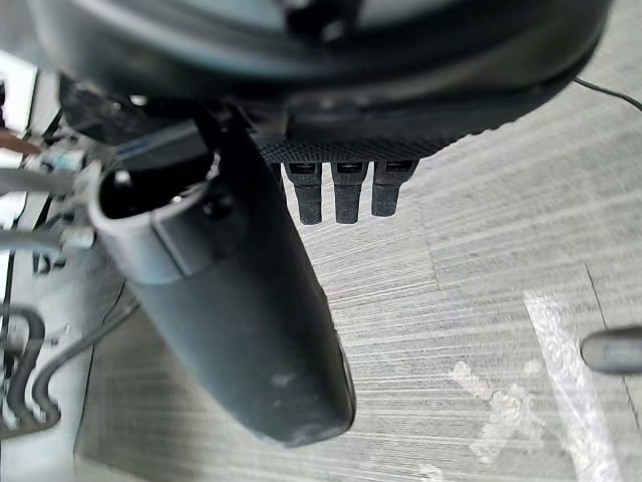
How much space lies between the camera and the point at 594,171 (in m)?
0.50

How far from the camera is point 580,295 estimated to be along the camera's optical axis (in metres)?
0.49

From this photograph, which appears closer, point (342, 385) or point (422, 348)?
point (342, 385)

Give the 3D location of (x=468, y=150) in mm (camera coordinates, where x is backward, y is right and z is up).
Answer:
(-623, 297, 193)

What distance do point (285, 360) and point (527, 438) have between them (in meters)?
0.65

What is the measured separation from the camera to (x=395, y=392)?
657 mm

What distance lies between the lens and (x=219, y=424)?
0.96 m

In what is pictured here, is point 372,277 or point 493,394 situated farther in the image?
point 372,277

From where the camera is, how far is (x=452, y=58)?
0.04m

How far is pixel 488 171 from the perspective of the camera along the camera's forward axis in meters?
0.60

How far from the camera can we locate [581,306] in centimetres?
49.2

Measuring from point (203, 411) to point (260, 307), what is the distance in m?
1.17

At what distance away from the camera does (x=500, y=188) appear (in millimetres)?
581

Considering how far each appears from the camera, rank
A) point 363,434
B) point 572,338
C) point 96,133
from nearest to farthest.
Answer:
point 96,133
point 572,338
point 363,434

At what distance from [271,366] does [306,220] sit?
0.13 metres

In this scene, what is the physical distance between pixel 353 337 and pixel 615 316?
0.48 m

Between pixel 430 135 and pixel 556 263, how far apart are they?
0.59 meters

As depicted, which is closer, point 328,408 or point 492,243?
point 328,408

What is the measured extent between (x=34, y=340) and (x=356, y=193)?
127.6 cm

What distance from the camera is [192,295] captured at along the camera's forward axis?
0.168 ft

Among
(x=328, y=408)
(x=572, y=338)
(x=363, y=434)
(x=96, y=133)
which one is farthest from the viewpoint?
(x=363, y=434)

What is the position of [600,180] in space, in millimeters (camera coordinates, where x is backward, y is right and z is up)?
(-495, 456, 106)

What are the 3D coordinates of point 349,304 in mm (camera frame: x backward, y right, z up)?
(-750, 62, -149)
